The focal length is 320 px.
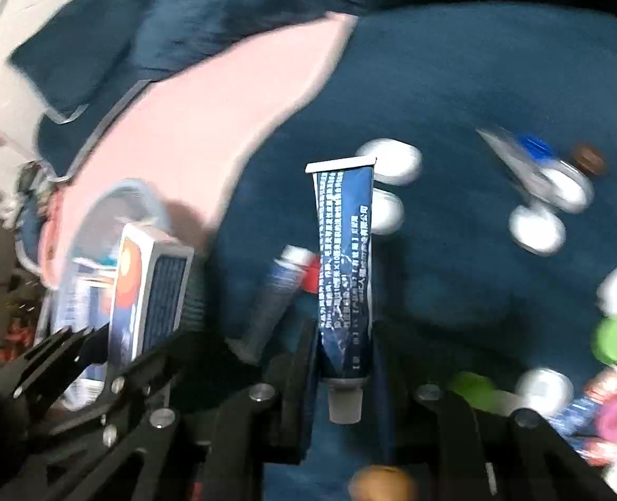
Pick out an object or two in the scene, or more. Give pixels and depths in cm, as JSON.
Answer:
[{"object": "crimped soft tube", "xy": [345, 256], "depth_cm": 11.8}]

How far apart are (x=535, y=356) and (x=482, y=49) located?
279 mm

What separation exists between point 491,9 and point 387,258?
0.33 meters

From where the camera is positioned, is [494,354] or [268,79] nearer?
[494,354]

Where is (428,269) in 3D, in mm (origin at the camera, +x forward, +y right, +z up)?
(192, 75, -12)

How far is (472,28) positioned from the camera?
0.812 ft

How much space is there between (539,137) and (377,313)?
18.0 cm

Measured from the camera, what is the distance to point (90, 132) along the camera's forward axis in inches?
20.79

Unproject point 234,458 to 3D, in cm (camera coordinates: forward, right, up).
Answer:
(5.8, -1.7, -4.4)

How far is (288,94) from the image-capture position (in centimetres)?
32.8

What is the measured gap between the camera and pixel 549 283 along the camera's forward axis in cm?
15.2

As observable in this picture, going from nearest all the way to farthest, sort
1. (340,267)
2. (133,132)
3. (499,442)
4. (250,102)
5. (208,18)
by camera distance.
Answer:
(499,442), (340,267), (250,102), (208,18), (133,132)

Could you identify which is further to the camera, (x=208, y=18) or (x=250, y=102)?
(x=208, y=18)

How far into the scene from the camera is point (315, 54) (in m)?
0.34

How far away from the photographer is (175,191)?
1.158 ft

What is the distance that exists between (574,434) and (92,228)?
45.3 centimetres

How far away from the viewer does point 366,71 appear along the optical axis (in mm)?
289

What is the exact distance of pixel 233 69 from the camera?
16.51 inches
